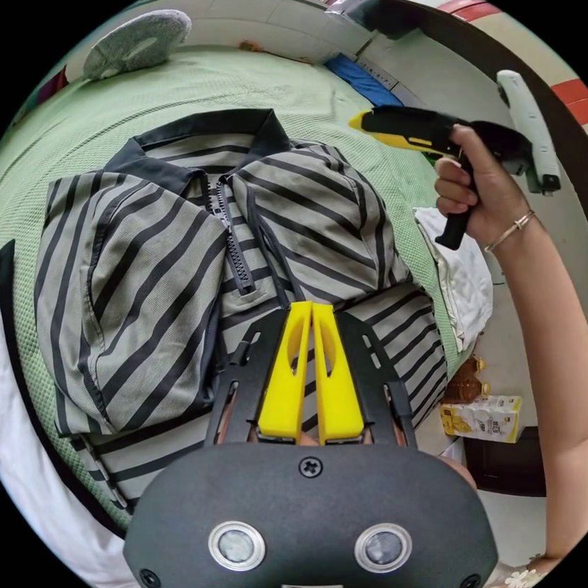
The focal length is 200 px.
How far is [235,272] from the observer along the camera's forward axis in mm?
228

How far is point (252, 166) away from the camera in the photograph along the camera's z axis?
0.837ft

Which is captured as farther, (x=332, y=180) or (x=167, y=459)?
(x=332, y=180)

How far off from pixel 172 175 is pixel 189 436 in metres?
0.309

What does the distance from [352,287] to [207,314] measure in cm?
18.4

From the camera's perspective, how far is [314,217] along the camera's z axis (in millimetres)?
254

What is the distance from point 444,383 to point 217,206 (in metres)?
0.525

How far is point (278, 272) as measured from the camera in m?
0.249

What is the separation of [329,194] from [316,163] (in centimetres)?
5.1

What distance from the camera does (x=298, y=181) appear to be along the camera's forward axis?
24.7 cm

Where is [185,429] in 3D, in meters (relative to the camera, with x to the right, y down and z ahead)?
(-0.121, 0.141, 0.166)

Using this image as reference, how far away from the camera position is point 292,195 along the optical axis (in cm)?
25.2

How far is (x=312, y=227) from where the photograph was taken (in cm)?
25.3

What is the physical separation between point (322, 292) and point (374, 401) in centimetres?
18.9

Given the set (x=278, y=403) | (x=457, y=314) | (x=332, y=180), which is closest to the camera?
(x=278, y=403)

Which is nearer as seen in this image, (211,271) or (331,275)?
(211,271)

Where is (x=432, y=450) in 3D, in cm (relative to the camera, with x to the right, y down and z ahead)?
(101.3, 115.0, 94.3)

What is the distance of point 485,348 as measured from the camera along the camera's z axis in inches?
32.68

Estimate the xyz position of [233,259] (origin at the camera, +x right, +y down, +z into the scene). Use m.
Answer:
(-0.072, -0.041, 0.230)

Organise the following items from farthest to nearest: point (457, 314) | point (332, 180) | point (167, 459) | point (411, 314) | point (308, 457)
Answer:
point (457, 314) → point (411, 314) → point (332, 180) → point (167, 459) → point (308, 457)

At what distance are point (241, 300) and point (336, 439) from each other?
19.0 centimetres

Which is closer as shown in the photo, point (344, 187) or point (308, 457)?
point (308, 457)

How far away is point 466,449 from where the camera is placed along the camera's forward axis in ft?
3.312
